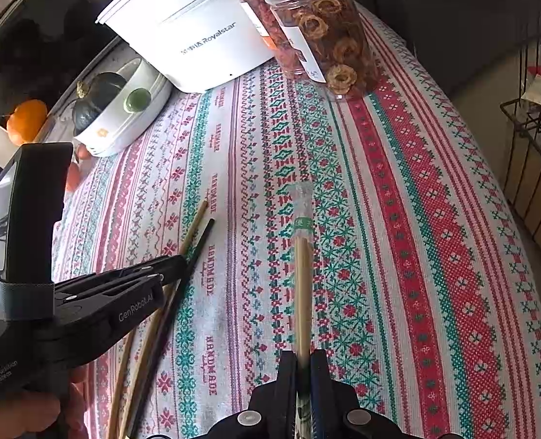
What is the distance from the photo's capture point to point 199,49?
0.275 meters

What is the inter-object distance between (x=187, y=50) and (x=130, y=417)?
34.8 cm

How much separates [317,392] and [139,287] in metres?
0.104

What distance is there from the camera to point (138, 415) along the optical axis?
188 mm

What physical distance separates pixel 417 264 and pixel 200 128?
262 mm

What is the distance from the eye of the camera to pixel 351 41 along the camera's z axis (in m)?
0.190

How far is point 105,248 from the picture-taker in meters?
0.314

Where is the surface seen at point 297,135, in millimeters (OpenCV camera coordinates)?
(21, -70, 241)

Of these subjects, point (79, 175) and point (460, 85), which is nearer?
point (79, 175)

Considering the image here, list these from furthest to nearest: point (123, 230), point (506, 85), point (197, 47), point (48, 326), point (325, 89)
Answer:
point (506, 85) > point (123, 230) > point (197, 47) > point (325, 89) > point (48, 326)

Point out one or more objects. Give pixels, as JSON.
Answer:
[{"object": "clear wrapper", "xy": [302, 251]}]

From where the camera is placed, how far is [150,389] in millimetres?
194

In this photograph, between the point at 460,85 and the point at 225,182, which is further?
the point at 460,85

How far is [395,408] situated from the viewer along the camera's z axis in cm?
11.5

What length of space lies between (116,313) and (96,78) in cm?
39.2

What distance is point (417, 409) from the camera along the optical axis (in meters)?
0.109

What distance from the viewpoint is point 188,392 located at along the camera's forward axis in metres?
0.179

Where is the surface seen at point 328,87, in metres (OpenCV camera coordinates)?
(0.044, -0.112, 0.231)
